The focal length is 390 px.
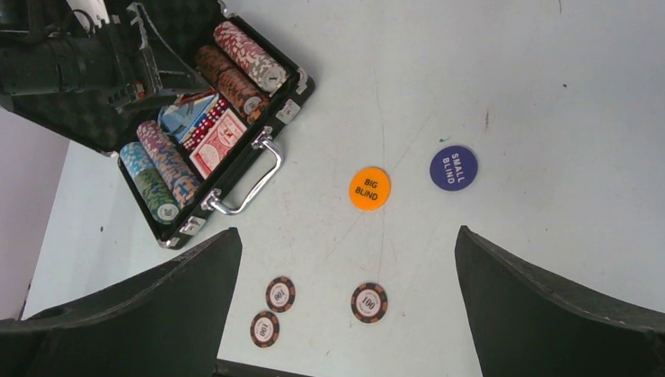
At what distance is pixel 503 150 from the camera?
0.37 m

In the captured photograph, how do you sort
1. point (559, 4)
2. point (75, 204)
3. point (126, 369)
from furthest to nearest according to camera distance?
point (75, 204) > point (559, 4) > point (126, 369)

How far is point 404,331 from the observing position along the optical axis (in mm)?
370

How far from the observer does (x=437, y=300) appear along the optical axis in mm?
363

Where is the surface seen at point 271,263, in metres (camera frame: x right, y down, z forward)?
(-0.072, 0.090, 0.468)

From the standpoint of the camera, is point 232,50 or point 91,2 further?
point 232,50

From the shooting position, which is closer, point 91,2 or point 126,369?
point 126,369

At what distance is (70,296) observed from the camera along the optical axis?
64.8 cm

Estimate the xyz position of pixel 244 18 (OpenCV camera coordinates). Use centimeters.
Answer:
(-13.8, -26.8, 62.1)

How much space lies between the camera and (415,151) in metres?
0.41

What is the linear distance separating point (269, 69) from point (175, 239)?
25.3cm

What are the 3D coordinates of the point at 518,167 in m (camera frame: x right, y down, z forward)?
(0.177, -0.020, 0.359)

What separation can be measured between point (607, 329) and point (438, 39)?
0.43 metres

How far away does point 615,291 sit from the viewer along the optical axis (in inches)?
11.70

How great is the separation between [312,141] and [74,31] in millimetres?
304

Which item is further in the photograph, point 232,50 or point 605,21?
point 232,50

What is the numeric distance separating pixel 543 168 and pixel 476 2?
0.21 m

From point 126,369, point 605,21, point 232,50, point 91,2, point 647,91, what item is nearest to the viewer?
point 126,369

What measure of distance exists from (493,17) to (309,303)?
0.37m

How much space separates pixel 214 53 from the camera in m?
0.56

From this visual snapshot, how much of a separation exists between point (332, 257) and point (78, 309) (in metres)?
0.36

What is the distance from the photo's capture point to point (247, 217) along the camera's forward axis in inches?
19.94

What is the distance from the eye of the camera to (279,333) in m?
0.44
